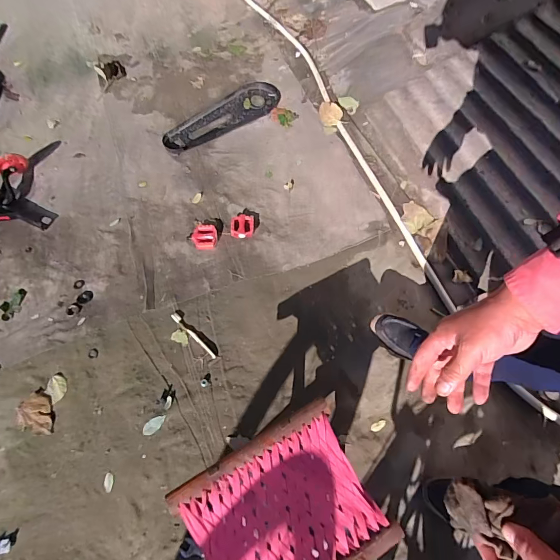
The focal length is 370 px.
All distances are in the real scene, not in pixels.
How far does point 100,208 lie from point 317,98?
0.93 meters

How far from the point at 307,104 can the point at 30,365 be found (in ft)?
4.30

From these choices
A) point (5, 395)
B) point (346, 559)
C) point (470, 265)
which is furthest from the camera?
point (470, 265)

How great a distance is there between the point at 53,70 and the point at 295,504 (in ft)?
5.76

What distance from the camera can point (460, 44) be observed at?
4.310ft

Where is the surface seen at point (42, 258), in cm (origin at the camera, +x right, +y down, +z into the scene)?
(-73.1, -6.7, 112.5)

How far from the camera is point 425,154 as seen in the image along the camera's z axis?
1257 mm

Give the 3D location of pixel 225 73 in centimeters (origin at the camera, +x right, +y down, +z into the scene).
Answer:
(-23.4, -89.3, 158.0)

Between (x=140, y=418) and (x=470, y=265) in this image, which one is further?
(x=470, y=265)

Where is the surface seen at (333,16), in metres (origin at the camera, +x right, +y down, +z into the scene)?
(0.235, -1.152, 1.601)

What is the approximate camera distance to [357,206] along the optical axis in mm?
1299

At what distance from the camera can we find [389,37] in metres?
1.48

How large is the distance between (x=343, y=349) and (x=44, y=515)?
0.81 m

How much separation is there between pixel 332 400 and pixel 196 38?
64.41 inches

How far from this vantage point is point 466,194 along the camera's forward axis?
1.16m

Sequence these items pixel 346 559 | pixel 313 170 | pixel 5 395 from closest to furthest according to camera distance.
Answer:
pixel 346 559 → pixel 5 395 → pixel 313 170

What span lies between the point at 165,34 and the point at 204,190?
34.83 inches

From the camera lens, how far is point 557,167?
1.08 m

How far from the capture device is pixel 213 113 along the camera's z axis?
4.795 ft

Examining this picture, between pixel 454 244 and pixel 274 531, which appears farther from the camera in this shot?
pixel 454 244

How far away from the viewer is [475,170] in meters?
1.17

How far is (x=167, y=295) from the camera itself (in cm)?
109.0

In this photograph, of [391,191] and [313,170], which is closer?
[391,191]
